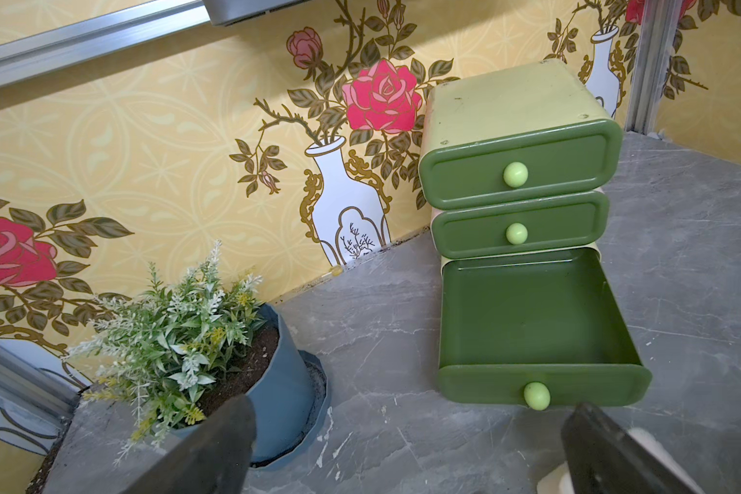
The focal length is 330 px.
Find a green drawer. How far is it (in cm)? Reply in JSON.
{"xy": [561, 220], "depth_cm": 35.4}
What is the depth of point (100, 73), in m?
0.373
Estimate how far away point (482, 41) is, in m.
0.529
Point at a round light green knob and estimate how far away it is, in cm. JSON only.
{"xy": [515, 172], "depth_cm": 32.8}
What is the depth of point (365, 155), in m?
0.544
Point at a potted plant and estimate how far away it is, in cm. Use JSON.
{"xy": [198, 346], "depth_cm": 28.2}
